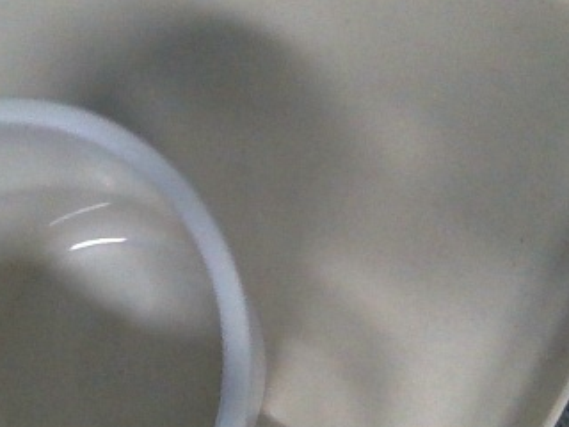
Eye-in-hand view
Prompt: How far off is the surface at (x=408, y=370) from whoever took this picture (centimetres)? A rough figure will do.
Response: approx. 20cm

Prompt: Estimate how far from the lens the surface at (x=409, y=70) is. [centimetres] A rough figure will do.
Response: approx. 22cm

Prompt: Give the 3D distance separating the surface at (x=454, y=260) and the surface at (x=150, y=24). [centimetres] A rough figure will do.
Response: approx. 12cm

